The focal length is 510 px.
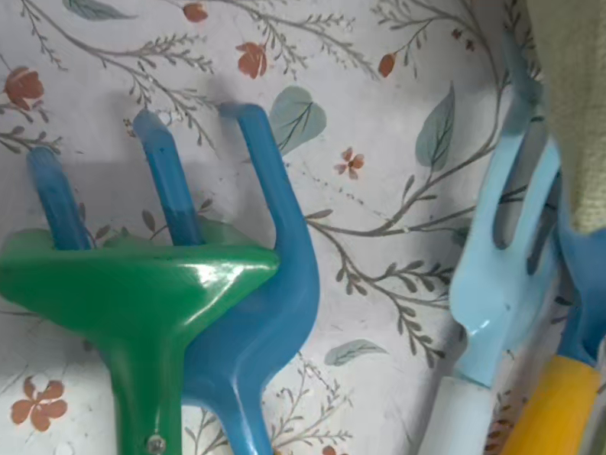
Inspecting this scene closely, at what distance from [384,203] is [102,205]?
0.330 feet

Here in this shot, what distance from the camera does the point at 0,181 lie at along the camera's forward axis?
0.145 metres

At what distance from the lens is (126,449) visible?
13.0 cm

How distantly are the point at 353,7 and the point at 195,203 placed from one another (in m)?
0.091

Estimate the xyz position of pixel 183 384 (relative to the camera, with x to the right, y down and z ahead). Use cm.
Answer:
(-3.7, 4.5, 14.9)

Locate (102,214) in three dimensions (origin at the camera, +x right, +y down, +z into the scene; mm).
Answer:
(-65, -4, 156)

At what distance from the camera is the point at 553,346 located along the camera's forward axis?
8.66 inches

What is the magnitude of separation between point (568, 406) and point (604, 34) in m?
0.122

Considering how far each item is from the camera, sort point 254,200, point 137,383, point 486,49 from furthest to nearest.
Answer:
point 486,49, point 254,200, point 137,383

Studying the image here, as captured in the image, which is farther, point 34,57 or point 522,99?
point 522,99

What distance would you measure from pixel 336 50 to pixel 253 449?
133 millimetres

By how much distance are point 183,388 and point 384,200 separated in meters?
0.097

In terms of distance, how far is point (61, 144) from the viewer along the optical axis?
153 mm

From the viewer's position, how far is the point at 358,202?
0.193 m

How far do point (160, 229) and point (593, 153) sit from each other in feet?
0.397

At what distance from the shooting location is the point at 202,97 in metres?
0.174

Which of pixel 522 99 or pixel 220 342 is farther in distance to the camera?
pixel 522 99

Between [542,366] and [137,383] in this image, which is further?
[542,366]

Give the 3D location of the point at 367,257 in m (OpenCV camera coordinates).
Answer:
(0.020, 0.011, 0.192)

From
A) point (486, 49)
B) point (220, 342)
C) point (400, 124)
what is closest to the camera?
point (220, 342)

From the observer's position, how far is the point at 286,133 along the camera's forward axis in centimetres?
18.5

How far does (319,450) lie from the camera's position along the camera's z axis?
7.00 inches

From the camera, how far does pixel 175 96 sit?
0.170 metres
